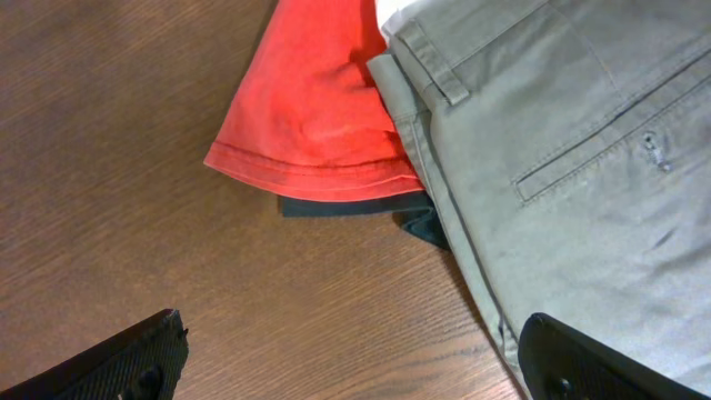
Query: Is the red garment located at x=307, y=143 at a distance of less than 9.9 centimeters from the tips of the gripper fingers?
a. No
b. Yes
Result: a
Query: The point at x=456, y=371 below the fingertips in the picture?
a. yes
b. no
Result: a
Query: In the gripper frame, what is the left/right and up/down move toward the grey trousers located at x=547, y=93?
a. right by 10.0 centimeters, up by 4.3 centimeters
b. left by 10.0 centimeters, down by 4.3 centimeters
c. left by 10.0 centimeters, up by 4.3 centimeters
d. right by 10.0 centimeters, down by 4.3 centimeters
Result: a
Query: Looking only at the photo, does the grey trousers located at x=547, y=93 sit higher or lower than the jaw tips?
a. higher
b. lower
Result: a
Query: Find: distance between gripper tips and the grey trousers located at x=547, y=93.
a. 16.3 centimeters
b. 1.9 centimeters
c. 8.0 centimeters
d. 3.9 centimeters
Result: a
